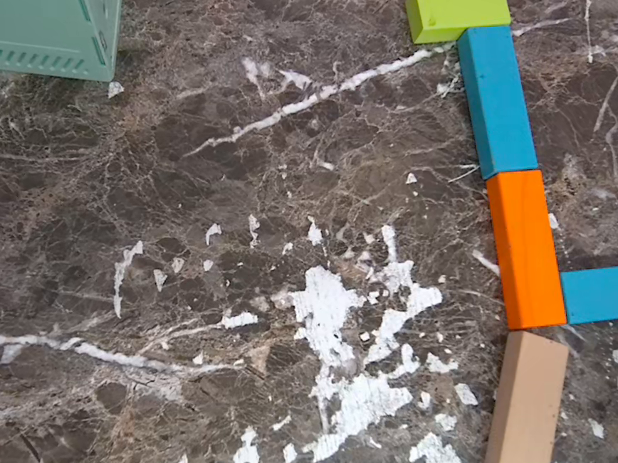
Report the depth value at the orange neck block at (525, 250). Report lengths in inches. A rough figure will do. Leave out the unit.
12
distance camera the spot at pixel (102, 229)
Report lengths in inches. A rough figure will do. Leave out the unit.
10
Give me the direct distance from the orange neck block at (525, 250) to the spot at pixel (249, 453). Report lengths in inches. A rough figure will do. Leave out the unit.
8
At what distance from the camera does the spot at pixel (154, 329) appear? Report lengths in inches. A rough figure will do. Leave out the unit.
10
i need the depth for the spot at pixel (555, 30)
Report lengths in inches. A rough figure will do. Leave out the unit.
14
